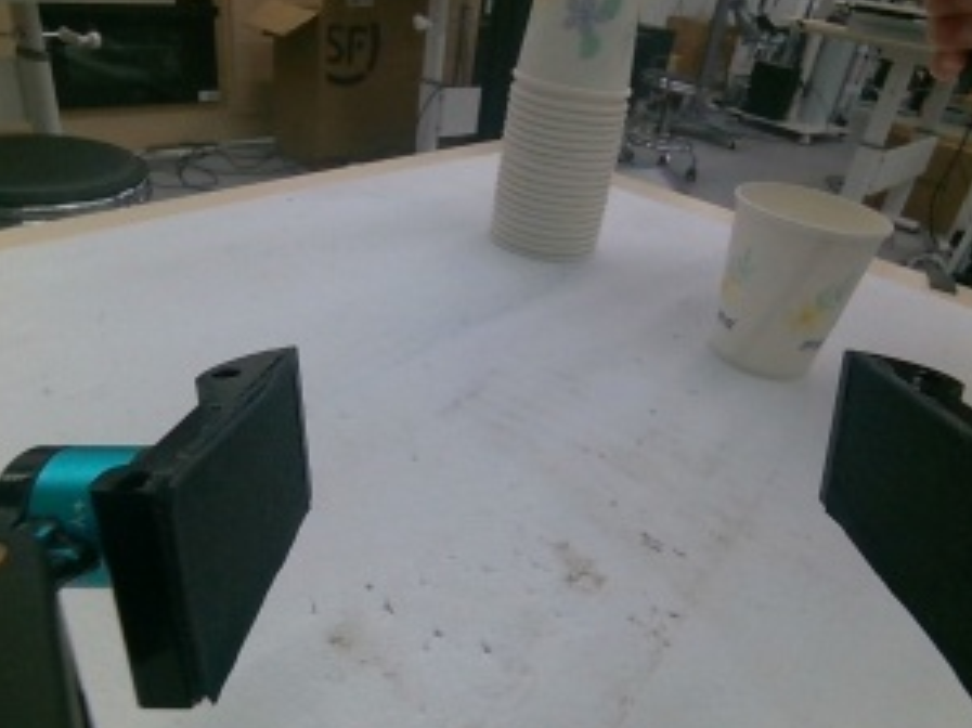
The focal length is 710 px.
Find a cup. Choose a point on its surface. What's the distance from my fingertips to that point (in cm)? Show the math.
Where the fingertips would meet: pixel (564, 429), depth ≈ 11.4 cm
Cup: pixel (807, 238), depth ≈ 31.0 cm
Forward = object depth − fingertip depth = 31.0 − 11.4 = 19.6 cm
Right of the fingertips ≈ 12.4 cm
Down from the fingertips ≈ -7.1 cm
Straight-line distance = √(forward² + right² + down²) = √(19.6² + 12.4² + (-7.1)²) = 24.3 cm
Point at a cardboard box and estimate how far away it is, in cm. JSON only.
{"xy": [349, 43], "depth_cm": 236.8}
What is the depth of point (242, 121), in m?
2.68
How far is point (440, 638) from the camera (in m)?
0.20
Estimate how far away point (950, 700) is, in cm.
20.2
